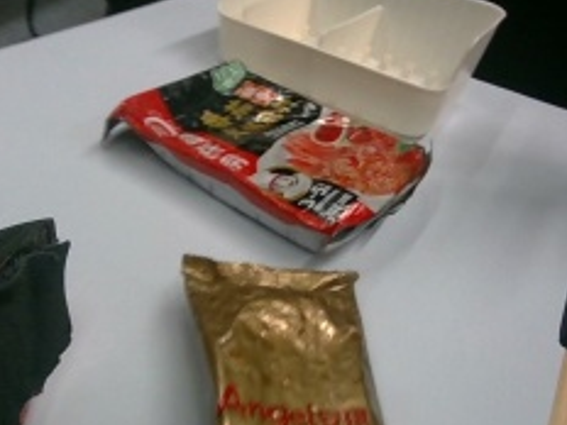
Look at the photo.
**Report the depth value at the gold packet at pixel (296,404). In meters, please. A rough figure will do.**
0.21 m.

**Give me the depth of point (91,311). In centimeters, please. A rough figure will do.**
26 cm.

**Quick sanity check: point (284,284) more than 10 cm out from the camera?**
Yes.

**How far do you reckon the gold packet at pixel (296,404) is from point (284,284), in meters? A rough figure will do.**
0.07 m.

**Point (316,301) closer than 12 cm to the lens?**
No.

